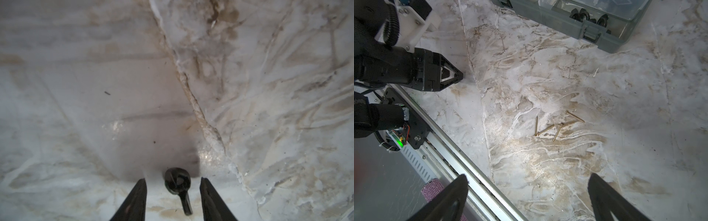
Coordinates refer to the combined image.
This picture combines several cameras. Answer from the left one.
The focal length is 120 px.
Measured at the fingertips, my distance to the dark fastener at (x=178, y=182) is 0.005 metres.
